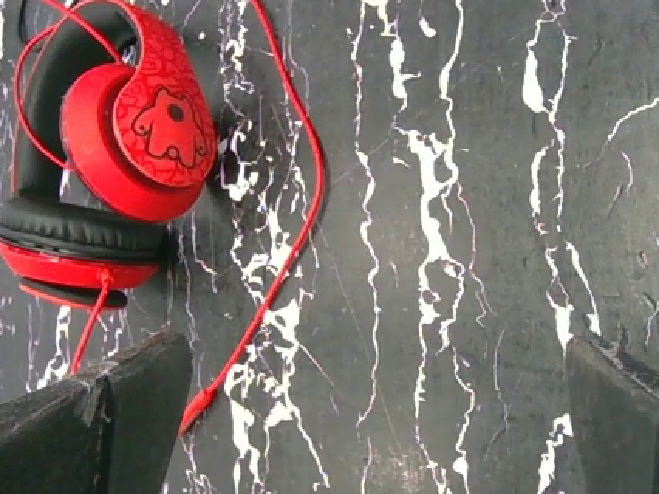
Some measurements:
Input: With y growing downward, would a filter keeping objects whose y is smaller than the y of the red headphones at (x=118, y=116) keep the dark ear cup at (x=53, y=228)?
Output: no
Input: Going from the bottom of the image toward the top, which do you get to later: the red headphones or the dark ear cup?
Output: the red headphones
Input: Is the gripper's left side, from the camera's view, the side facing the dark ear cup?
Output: yes
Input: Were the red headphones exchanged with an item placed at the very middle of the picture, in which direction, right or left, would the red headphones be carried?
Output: right
